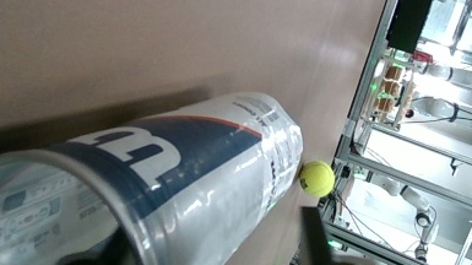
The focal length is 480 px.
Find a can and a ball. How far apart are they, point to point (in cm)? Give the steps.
Can: pixel (188, 178), depth ≈ 16.3 cm
Ball: pixel (316, 176), depth ≈ 89.1 cm
Gap across the image ≈ 21.4 cm
Depth gap = 89.1 − 16.3 = 72.8 cm
Total distance = √(gap across the image² + depth gap²) = √(21.4² + 72.8²) = 75.9 cm
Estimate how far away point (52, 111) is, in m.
0.17
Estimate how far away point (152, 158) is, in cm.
15.7
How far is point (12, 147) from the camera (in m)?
0.16
